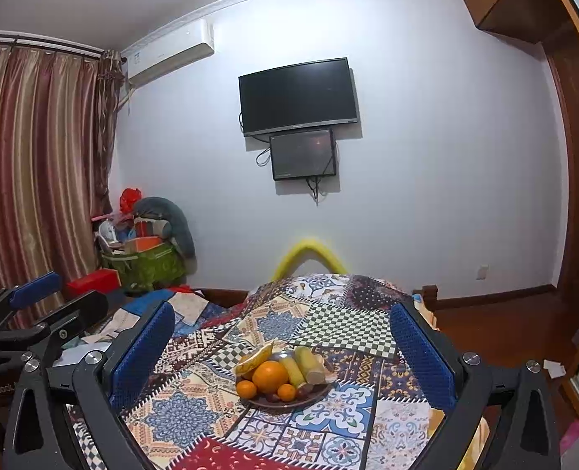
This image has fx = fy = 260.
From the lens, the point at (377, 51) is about 1.28 metres away.
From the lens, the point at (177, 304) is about 1.13 metres away.
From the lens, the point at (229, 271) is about 1.88 metres away.
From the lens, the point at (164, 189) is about 1.87 metres away.
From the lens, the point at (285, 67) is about 1.38 metres away.
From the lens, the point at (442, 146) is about 1.33 metres away.
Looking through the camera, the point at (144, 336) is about 0.08 metres away.
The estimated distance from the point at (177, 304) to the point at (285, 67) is 1.52 metres.
